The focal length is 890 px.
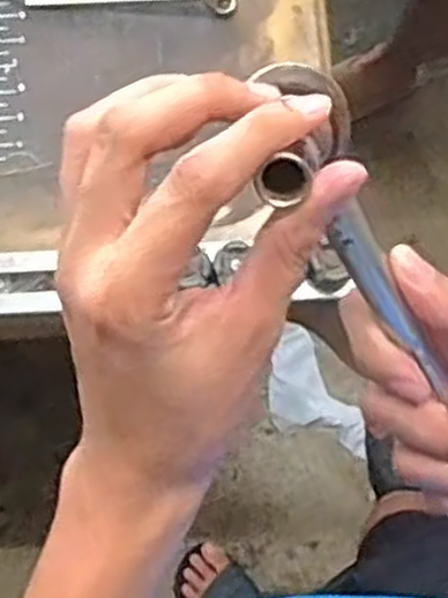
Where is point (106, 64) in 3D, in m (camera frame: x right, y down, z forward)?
(-0.102, -0.204, 0.757)

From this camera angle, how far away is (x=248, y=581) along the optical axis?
4.812 feet

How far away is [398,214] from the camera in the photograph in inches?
59.53

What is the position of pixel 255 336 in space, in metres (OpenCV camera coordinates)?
(0.010, 0.012, 0.289)

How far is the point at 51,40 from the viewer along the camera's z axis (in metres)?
0.764

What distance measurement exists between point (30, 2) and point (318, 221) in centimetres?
58.5

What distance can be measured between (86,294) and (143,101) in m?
0.061

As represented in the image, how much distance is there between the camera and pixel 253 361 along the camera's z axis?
29.5cm

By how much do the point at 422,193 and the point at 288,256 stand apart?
1.318 meters

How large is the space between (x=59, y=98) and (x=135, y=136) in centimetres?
51.6

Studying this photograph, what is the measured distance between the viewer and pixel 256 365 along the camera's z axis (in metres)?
0.296

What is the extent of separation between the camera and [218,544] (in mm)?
1461

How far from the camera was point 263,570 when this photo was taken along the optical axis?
1471 millimetres

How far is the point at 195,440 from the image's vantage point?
0.987 feet

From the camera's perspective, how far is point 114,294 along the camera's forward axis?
26.2 cm

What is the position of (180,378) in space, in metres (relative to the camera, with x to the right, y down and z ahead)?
(-0.014, 0.025, 0.287)
